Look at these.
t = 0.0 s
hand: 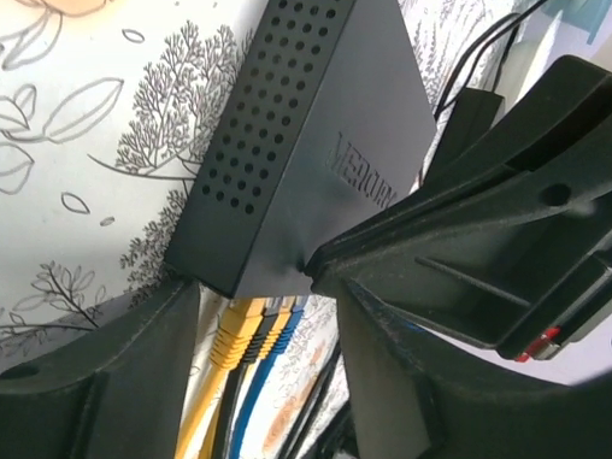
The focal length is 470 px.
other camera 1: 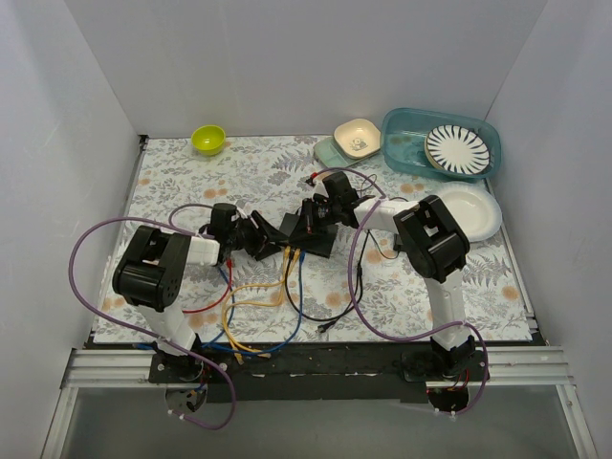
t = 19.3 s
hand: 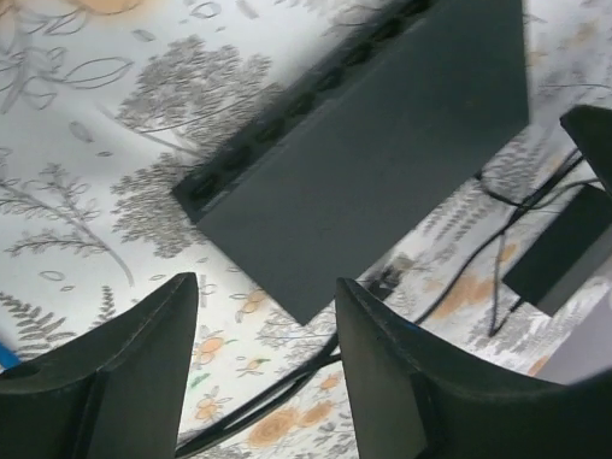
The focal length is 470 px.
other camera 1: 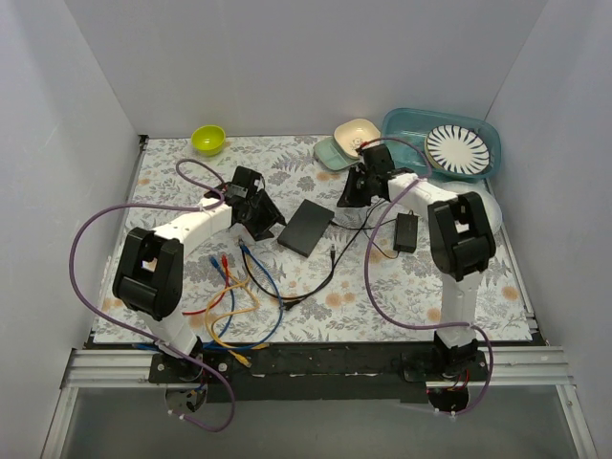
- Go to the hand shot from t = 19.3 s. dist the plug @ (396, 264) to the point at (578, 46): 16.3 centimeters
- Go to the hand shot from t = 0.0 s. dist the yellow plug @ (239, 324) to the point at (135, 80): 9.1 centimeters
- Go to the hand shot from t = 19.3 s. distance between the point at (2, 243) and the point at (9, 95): 5.3 centimeters
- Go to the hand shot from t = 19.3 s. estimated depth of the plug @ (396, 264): 30.6 centimeters
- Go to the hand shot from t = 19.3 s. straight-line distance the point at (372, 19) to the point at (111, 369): 16.5 centimeters
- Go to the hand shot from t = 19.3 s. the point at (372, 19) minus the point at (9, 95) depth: 5.5 centimeters
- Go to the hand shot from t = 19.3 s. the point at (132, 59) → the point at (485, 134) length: 16.6 centimeters
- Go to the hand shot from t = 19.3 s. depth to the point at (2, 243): 15.4 centimeters
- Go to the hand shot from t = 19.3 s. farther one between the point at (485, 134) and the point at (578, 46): the point at (578, 46)
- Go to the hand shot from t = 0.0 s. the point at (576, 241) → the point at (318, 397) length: 25.8 centimeters
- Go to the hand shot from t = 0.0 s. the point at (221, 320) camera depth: 17.5 centimeters
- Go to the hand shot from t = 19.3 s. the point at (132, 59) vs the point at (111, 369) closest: the point at (111, 369)
